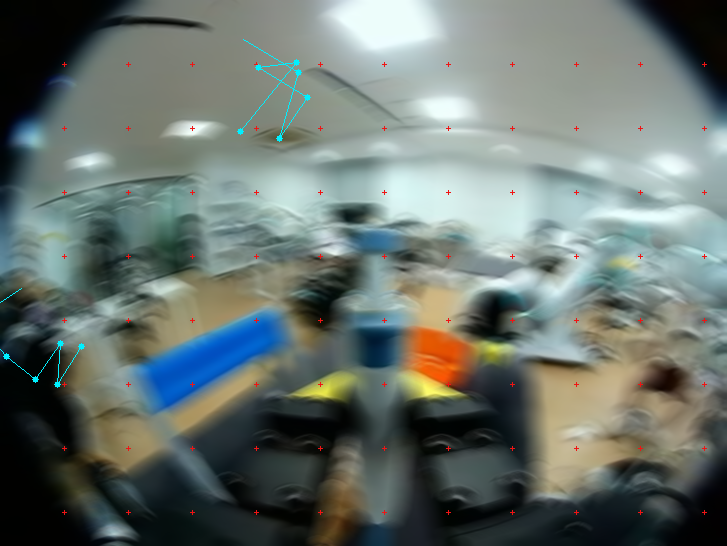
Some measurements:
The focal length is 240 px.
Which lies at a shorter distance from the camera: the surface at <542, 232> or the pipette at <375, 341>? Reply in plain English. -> The pipette at <375, 341>.
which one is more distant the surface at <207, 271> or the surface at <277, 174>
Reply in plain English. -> The more distant is the surface at <277, 174>.
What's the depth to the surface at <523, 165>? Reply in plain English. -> Its depth is about 13 feet.
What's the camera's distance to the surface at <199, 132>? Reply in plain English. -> The depth is 8 feet.
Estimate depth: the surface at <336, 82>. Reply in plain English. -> That's 6 feet.
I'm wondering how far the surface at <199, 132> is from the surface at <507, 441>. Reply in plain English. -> Approximately 14 feet.
